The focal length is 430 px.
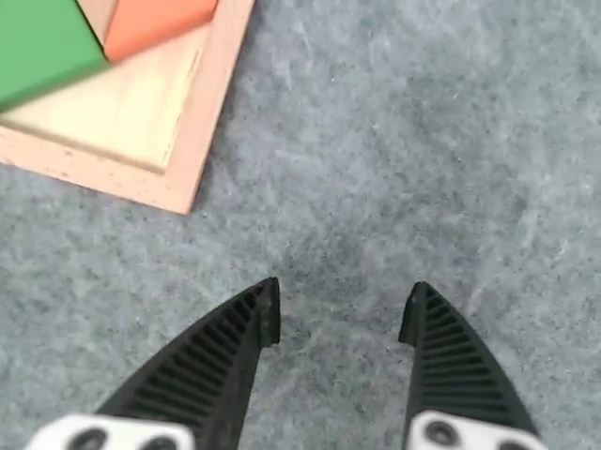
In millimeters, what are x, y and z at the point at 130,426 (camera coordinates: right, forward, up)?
(-28, 73, -35)

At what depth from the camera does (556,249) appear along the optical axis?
0.165 meters

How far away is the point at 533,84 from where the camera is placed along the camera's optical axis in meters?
0.161

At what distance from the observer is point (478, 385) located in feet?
0.283

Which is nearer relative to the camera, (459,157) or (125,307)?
(125,307)

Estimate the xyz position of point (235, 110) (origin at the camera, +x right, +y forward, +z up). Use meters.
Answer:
(-0.020, 0.136, 0.035)

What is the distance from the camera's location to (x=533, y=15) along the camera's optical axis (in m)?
0.160

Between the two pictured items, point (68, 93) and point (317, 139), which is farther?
point (317, 139)

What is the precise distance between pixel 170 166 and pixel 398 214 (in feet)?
0.257

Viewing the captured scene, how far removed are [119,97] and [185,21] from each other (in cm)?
2.9

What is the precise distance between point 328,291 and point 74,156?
0.287ft

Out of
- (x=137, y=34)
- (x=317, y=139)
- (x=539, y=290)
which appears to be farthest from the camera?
(x=539, y=290)

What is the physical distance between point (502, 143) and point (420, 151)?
3.3 cm

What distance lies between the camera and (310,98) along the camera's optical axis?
14.1 centimetres

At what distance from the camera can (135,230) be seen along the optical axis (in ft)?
0.428

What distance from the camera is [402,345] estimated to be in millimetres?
152

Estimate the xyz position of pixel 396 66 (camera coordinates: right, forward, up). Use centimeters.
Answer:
(3.5, 14.8, 5.3)

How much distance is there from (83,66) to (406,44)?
4.07 inches

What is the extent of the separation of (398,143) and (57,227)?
0.112 m

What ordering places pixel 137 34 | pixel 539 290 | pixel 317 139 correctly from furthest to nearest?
pixel 539 290 > pixel 317 139 > pixel 137 34

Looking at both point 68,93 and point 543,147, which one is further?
point 543,147

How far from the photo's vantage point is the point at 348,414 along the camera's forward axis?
0.486 ft

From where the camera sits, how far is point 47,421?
126mm
